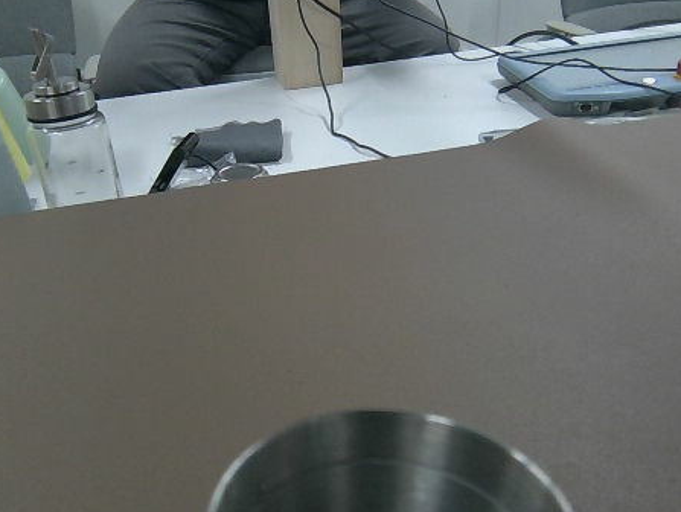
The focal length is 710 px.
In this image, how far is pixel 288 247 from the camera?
1.378ft

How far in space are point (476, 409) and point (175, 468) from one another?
12.2 cm

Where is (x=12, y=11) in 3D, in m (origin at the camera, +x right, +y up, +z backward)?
(-0.896, 0.669, -1.944)

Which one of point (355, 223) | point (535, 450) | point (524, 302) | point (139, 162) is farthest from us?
point (139, 162)

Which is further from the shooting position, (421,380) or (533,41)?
(533,41)

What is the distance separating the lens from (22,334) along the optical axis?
1.157ft

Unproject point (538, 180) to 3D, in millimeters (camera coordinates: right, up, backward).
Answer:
(133, 50, -488)

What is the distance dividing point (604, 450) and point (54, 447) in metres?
0.21

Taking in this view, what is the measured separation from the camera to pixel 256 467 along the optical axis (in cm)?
20.0

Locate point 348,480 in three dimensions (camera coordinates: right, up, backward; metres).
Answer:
(0.002, -0.068, -0.210)

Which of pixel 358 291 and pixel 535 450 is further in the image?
pixel 358 291

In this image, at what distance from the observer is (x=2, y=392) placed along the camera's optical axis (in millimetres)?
311

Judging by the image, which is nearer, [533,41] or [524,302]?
[524,302]

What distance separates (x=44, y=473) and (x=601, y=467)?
0.686ft

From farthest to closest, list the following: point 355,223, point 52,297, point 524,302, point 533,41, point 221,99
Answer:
1. point 533,41
2. point 221,99
3. point 355,223
4. point 52,297
5. point 524,302

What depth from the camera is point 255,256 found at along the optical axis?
0.41 metres

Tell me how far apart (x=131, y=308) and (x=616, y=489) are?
245 mm

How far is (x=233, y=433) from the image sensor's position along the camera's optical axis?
28.1 centimetres

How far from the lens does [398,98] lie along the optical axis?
1031mm

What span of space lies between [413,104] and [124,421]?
783 mm

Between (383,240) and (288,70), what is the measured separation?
72.7cm

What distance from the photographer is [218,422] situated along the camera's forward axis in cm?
28.7

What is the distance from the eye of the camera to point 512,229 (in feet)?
1.40
